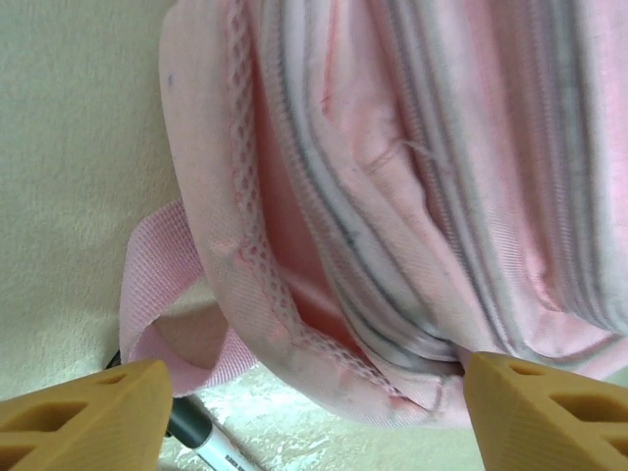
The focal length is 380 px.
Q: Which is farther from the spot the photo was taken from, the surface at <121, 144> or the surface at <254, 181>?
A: surface at <121, 144>
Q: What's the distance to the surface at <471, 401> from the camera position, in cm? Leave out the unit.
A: 8.7
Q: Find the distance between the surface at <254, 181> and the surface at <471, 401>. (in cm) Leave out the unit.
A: 7.2
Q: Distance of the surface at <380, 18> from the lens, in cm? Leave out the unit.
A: 9.8
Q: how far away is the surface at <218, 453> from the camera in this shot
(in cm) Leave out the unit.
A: 12.9
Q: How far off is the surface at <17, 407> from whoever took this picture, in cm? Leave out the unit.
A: 6.9
